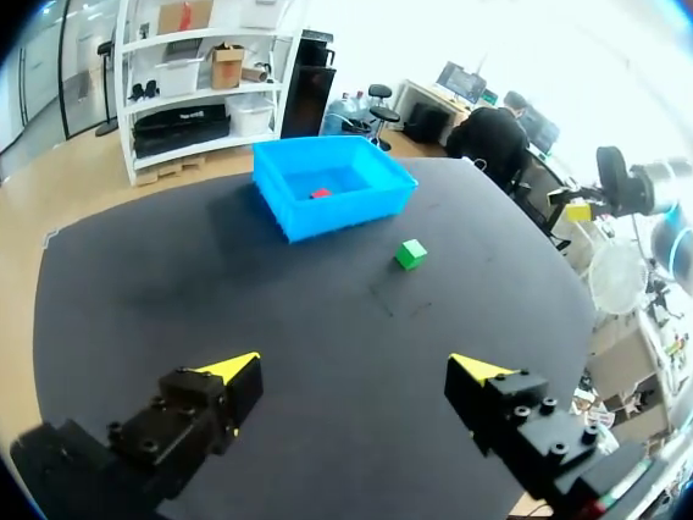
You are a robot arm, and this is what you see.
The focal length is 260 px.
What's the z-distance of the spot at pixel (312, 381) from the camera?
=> 23.6 centimetres
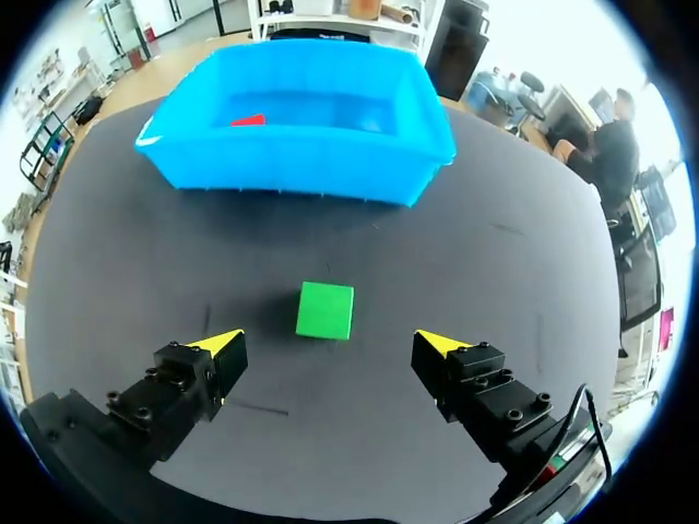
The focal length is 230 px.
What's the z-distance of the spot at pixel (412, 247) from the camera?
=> 17.2 centimetres
